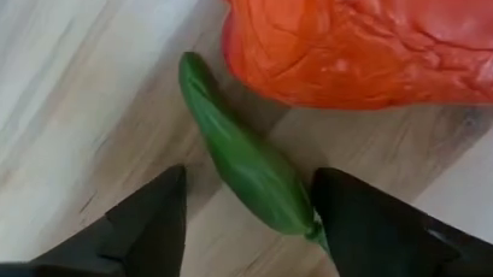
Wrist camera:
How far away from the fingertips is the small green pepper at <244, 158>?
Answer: 17 mm.
